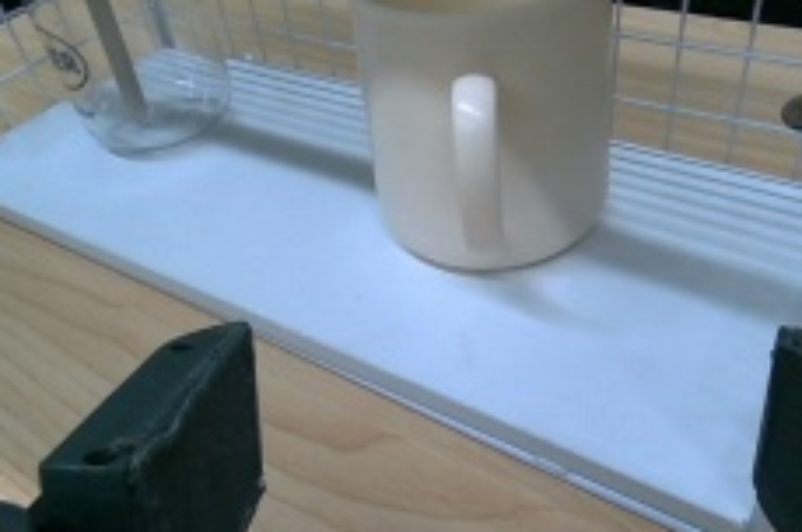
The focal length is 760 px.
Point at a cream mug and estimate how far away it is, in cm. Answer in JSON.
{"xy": [485, 96], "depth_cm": 19.5}
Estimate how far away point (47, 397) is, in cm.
27.2
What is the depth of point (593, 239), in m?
0.27
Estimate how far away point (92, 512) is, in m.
0.07
